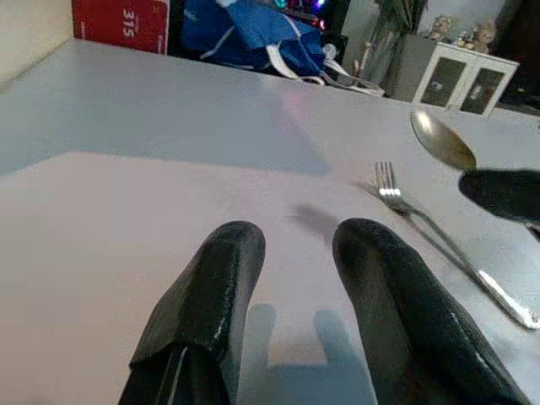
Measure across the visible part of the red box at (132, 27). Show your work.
True size ≈ 15.4 cm
Opposite edges: (74, 27), (167, 27)
Apparent size = 167 - 74 = 93 px
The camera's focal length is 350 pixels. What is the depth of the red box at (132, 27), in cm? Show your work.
Depth = focal length · true size / apparent size = 350 · 15.4 / 93 = 58.0 cm
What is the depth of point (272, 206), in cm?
24.5
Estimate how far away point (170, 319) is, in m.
0.063
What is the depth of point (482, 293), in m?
0.211
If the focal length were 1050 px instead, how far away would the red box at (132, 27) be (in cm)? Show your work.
Depth = focal length · true size / apparent size = 1050 · 15.4 / 93 = 173.9 cm
